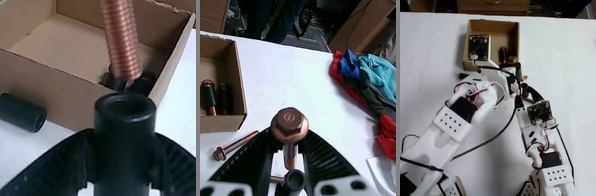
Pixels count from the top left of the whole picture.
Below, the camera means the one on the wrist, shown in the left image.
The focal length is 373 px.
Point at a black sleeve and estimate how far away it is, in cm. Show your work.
Position in the image: (124, 152)
Endpoints: (95, 153), (154, 153)
Size in pixels = 154 - 95 = 59 px
True size ≈ 2.0 cm
Distance = focal length * true size / size in pixels = 373 * 2.0 / 59 = 12.6 cm
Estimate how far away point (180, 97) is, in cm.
35.0
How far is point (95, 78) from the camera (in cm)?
35.0
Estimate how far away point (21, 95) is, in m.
0.284
